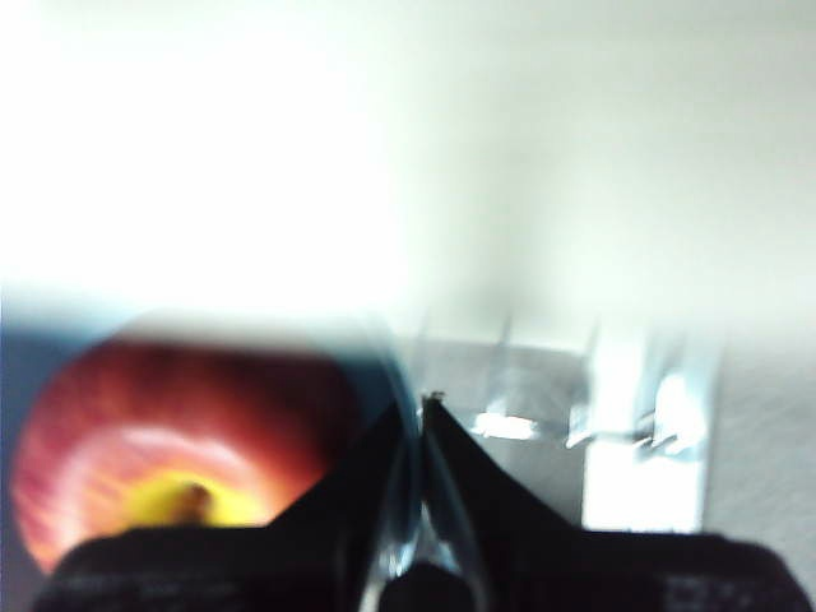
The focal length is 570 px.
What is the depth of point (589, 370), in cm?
22.6
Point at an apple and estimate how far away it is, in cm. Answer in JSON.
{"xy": [148, 432], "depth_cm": 11.3}
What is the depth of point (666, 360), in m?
0.217
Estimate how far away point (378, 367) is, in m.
0.130
